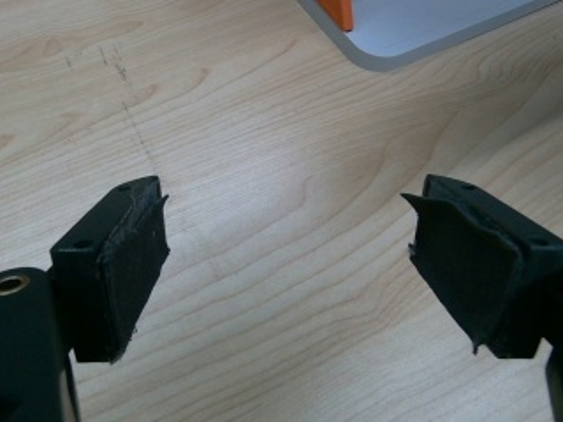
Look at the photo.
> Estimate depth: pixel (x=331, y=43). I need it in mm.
The depth is 258 millimeters.
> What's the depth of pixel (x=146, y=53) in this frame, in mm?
Depth: 238 millimeters.
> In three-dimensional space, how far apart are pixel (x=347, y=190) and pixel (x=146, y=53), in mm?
Close to 153 millimeters.
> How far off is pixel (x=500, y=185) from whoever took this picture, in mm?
The depth is 219 millimeters.
